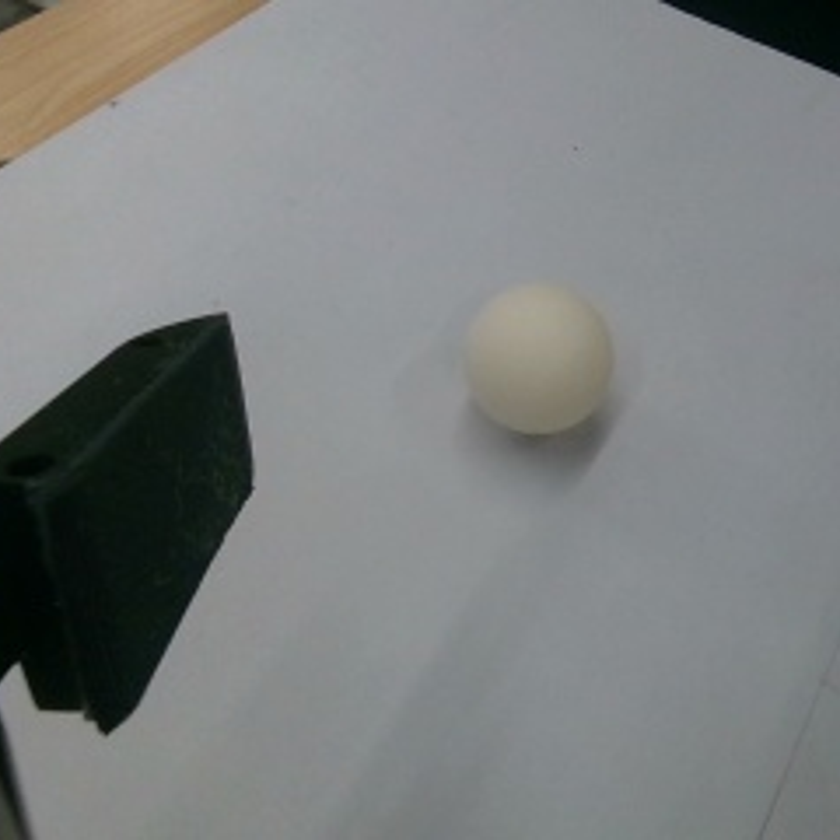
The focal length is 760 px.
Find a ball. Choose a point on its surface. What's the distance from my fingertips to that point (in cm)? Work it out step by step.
Where the fingertips would meet: pixel (554, 386), depth ≈ 10.8 cm
Ball: pixel (537, 358), depth ≈ 18.6 cm
Forward = object depth - fingertip depth = 18.6 - 10.8 = 7.8 cm
Right of the fingertips ≈ -0.1 cm
Down from the fingertips ≈ -1.0 cm
Distance = √(forward² + right² + down²) = √(7.8² + (-0.1)² + (-1.0)²) = 7.9 cm
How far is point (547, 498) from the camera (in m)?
0.205
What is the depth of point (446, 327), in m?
0.234
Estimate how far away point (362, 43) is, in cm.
31.1
